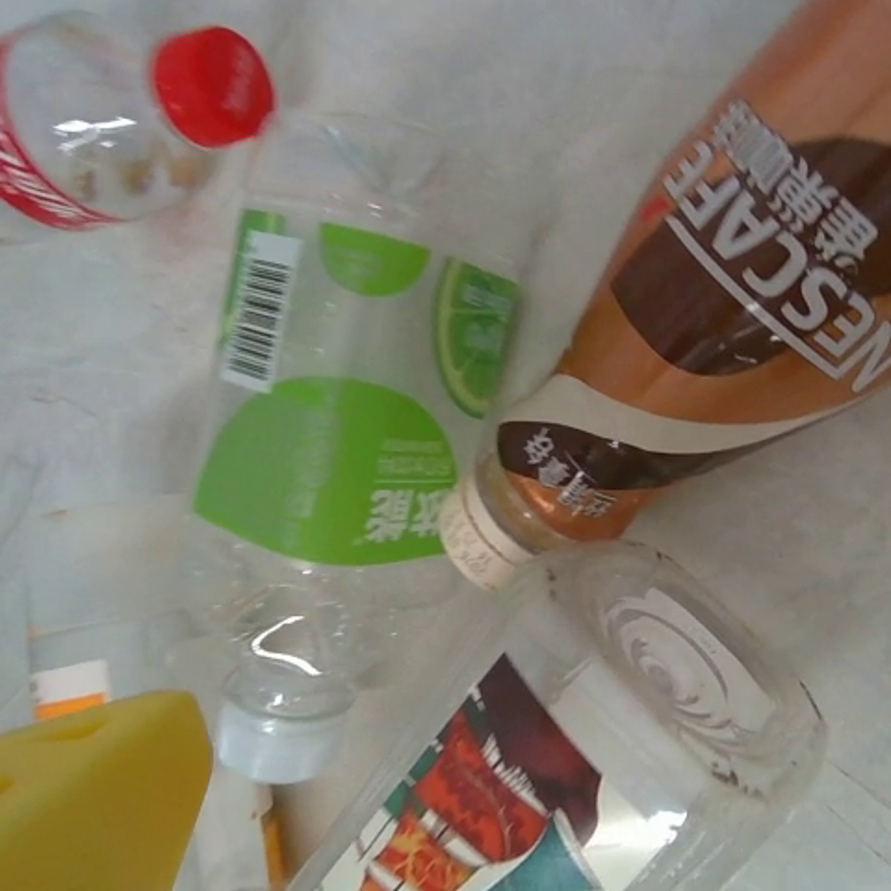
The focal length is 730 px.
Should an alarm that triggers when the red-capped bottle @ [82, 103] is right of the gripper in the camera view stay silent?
yes

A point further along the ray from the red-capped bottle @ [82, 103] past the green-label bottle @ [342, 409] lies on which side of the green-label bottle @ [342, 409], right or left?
right

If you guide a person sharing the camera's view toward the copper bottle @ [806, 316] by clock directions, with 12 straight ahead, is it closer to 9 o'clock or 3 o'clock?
3 o'clock

